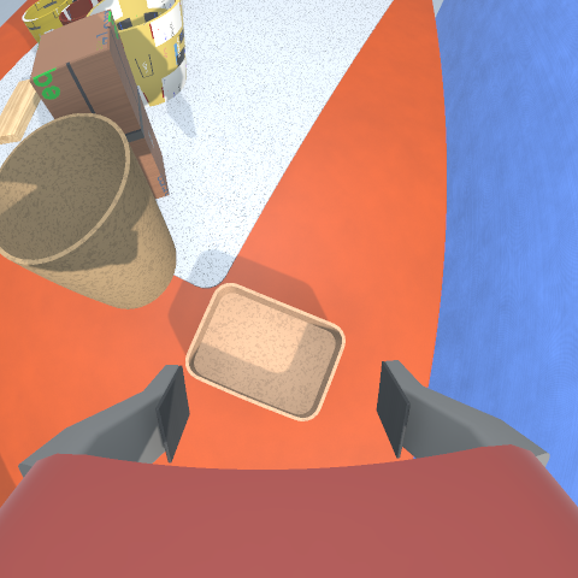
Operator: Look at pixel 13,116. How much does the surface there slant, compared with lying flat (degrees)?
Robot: Approx. 1 deg.
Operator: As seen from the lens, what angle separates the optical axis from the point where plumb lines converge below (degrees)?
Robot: Approx. 15 deg.
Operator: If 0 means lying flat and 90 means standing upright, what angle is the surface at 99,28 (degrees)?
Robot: Approx. 0 deg.
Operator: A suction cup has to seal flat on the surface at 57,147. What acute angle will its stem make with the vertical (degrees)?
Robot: Approx. 89 deg.
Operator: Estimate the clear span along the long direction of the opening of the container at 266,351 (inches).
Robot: Approx. 3 inches.
